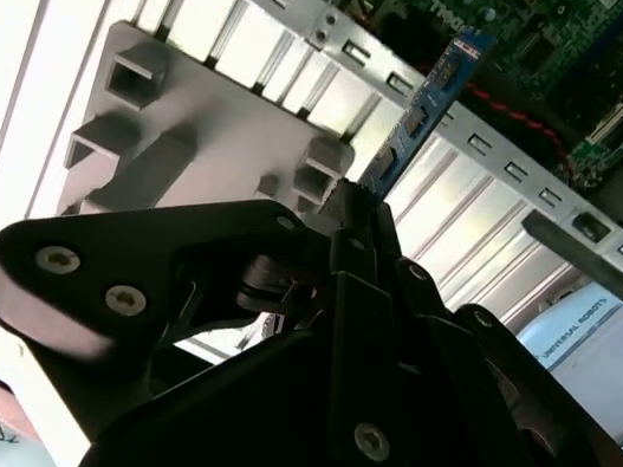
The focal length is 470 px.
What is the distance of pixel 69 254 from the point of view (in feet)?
0.257

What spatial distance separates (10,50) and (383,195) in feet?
1.154

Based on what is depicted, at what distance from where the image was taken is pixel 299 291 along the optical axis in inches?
4.55

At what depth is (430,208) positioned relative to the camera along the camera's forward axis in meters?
0.406

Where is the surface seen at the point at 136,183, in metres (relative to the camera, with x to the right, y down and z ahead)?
(-0.110, -0.031, 0.299)

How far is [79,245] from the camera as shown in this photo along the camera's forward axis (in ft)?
0.265

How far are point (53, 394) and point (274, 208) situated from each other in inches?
2.61

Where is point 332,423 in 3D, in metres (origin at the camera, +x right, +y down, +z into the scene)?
(0.003, 0.027, 0.066)

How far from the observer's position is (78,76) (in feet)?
1.219

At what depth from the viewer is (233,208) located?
0.111m

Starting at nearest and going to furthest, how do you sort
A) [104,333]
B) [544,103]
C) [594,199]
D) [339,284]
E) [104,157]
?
[104,333]
[339,284]
[544,103]
[594,199]
[104,157]

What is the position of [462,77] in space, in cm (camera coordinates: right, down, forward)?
(4.6, -4.7, 14.0)

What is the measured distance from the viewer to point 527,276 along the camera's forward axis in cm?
43.3

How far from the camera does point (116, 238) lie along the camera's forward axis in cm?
8.6

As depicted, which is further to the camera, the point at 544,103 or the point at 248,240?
the point at 544,103

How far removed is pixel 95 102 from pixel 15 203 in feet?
0.453

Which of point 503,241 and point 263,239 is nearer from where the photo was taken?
point 263,239

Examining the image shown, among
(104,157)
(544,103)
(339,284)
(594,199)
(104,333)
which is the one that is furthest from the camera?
(104,157)

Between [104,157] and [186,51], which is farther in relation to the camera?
[104,157]

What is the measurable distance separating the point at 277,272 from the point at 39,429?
0.056 metres

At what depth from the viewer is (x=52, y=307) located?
0.226 feet

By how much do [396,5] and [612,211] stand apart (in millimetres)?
221

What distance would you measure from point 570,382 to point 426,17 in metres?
0.373
